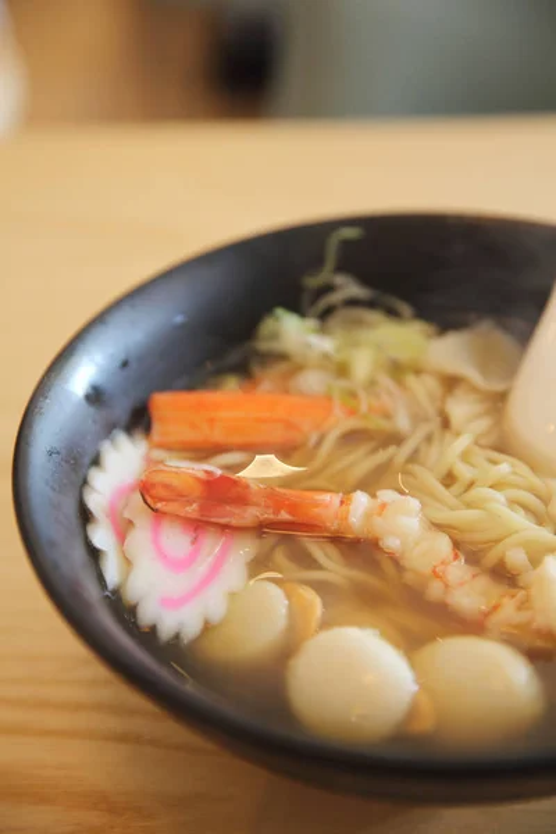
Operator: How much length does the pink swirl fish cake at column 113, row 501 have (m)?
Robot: close to 0.039 m
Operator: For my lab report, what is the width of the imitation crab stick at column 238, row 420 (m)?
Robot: About 0.015 m.
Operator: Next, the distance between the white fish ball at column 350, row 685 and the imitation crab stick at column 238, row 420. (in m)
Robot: About 0.093 m apart.
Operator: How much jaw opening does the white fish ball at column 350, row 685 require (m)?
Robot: My estimate is 0.027 m.
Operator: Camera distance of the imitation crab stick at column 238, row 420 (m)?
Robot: 0.339 m, roughly.
